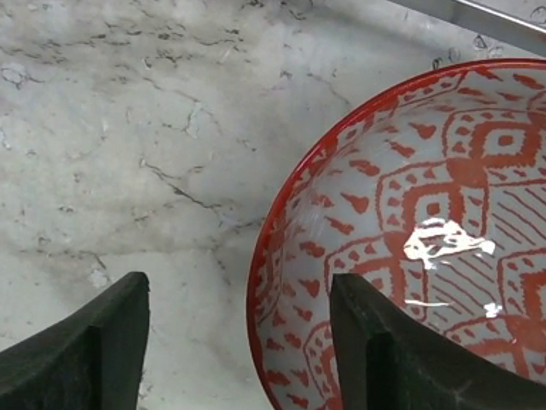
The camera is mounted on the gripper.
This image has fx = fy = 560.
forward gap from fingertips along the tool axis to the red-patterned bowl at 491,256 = 2.1 cm
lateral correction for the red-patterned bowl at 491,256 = right
